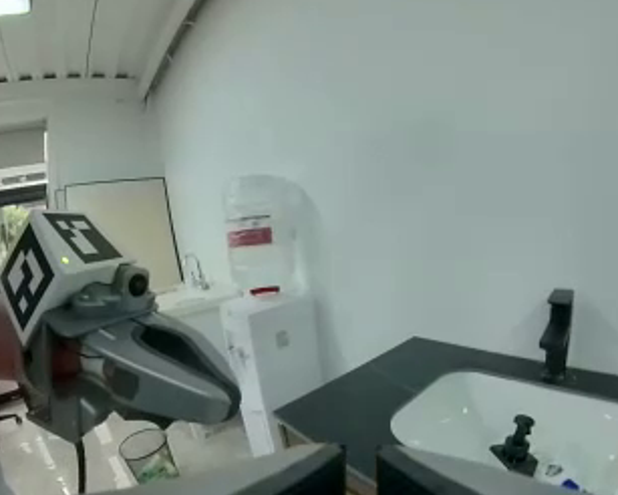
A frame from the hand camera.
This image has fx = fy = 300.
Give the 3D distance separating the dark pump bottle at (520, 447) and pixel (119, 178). Roughly 347.9 cm
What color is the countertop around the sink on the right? Black or dark grey
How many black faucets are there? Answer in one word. One
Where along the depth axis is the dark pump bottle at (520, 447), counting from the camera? Roughly 35.4 cm
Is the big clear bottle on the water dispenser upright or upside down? Upside down
